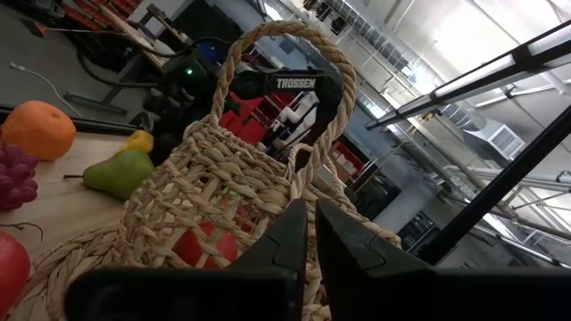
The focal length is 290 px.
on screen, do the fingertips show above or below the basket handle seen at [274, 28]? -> below
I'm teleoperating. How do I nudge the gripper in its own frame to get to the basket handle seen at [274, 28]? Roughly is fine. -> 22mm to the left, then 78mm up, then 154mm forward
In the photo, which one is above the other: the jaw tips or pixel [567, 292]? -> the jaw tips
